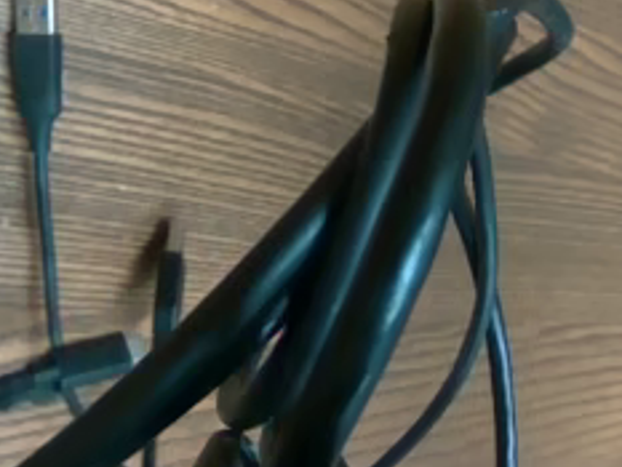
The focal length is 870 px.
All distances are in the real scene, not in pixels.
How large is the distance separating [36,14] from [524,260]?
30.4 cm

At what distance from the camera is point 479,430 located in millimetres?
489

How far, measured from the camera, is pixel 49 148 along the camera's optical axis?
276 millimetres

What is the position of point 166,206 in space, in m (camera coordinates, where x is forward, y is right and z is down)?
(0.315, -0.052, -0.010)

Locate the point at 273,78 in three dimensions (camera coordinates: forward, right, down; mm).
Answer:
(332, -15, -60)

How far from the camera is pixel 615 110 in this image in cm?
50.2

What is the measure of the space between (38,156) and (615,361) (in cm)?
42.9

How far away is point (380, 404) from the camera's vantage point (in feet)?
1.399

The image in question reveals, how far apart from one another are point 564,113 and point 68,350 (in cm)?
29.5

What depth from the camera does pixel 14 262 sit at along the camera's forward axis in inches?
11.07

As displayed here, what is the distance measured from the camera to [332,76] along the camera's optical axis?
35.1cm

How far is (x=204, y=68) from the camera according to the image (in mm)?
309

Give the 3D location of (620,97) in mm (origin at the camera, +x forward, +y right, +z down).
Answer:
(502, 179, -79)

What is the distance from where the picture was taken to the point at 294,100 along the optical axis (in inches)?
13.42

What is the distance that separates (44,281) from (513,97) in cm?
25.4

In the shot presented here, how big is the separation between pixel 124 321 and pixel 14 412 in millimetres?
48

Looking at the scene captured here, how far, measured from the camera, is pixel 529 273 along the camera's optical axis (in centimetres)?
48.3
